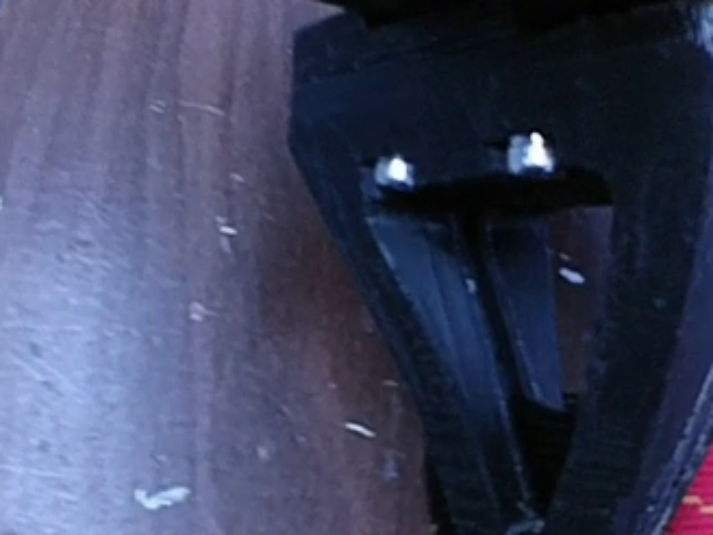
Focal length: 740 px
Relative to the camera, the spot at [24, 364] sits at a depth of 11.4 centimetres.
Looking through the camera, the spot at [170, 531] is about 10.5 centimetres away.
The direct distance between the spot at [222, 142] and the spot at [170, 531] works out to 7.3 centimetres.
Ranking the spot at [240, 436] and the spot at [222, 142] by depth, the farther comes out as the spot at [222, 142].
